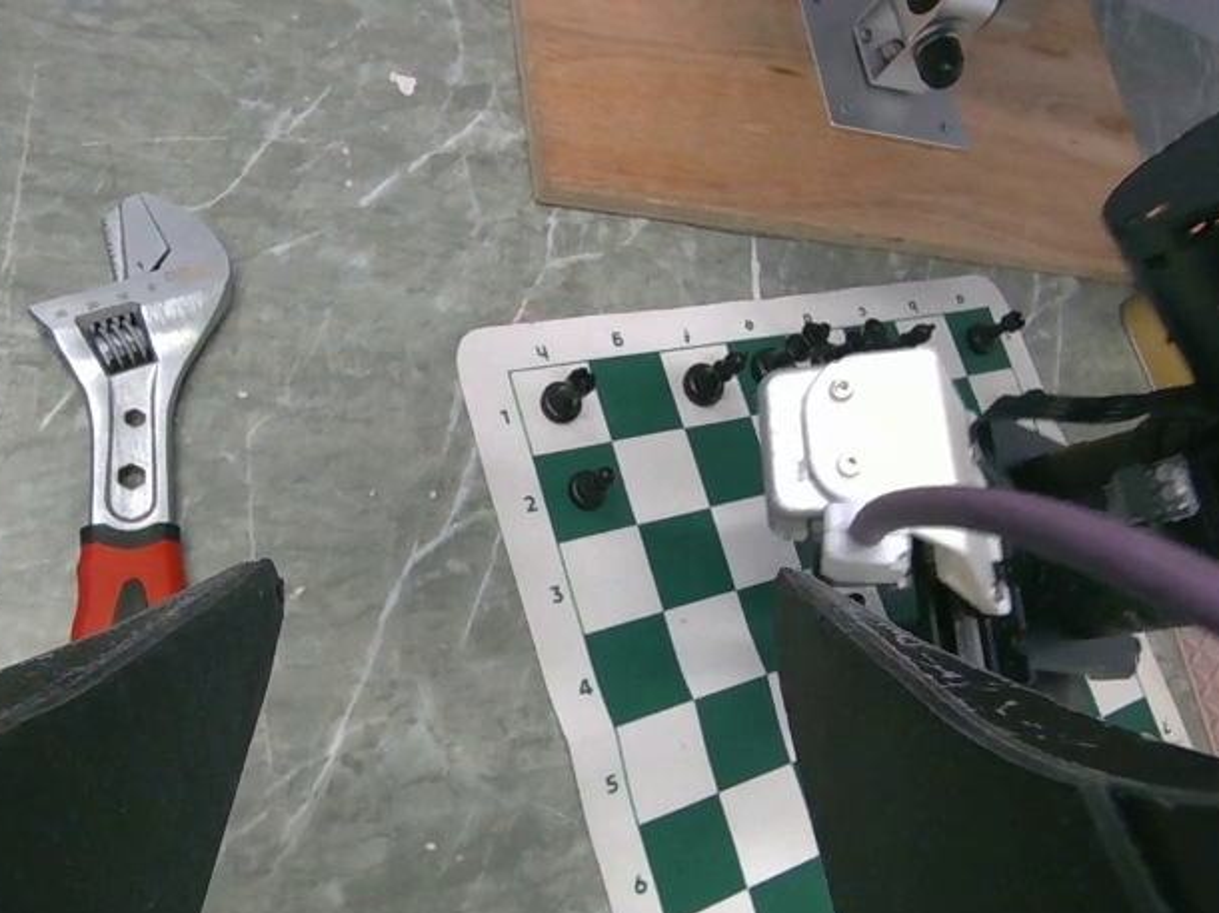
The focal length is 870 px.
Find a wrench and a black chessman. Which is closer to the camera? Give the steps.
Wrench: pixel (128, 328), depth ~ 29.4 cm
Black chessman: pixel (712, 374), depth ~ 38.2 cm
Comparison: 29.4 < 38.2
Answer: wrench
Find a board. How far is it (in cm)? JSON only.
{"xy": [646, 574], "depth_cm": 35.4}
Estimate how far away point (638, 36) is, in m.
0.43
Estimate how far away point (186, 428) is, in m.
0.30
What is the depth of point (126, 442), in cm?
28.7
